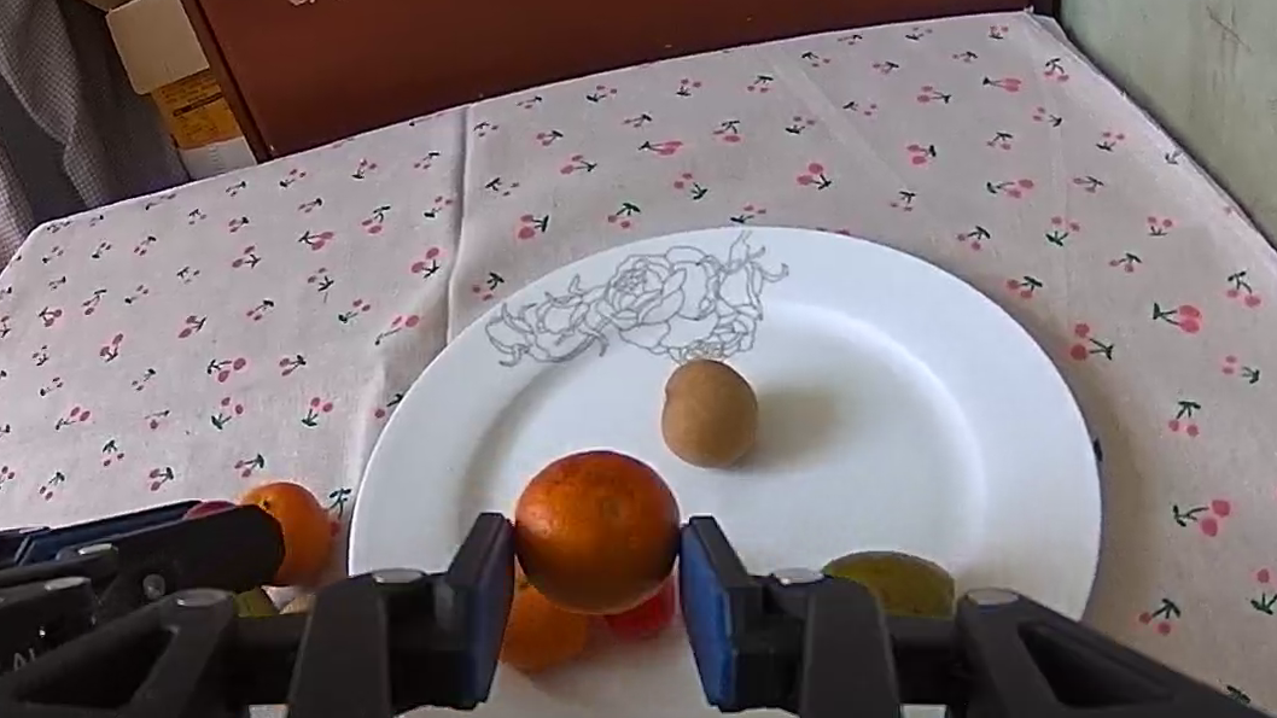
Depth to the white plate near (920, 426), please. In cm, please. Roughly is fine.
From where the picture was taken, the white plate near (920, 426) is about 24 centimeters away.
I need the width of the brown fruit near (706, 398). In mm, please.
The brown fruit near (706, 398) is roughly 26 millimeters across.
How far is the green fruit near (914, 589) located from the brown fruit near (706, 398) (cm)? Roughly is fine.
The straight-line distance between the green fruit near (914, 589) and the brown fruit near (706, 398) is 8 centimeters.
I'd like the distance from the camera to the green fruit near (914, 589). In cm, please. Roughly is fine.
Seen from the camera, the green fruit near (914, 589) lies at a depth of 18 centimeters.
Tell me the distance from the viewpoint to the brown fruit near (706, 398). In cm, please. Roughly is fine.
Relative to the camera, the brown fruit near (706, 398) sits at a depth of 24 centimeters.
